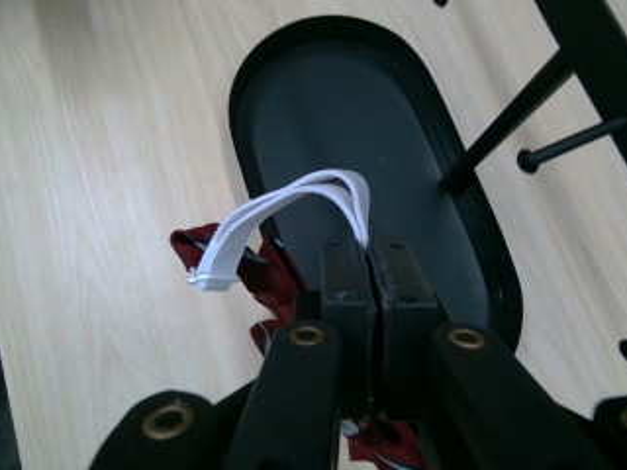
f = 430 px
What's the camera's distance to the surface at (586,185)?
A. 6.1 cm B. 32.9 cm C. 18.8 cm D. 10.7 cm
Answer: B
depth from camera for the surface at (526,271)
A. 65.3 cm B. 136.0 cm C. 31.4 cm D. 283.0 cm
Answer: C
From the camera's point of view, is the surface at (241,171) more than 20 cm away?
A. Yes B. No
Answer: A
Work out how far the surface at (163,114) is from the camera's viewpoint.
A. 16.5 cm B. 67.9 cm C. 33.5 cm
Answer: C
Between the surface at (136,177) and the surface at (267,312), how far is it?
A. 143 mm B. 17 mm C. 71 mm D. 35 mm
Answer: A
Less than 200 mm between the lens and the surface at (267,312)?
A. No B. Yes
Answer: A
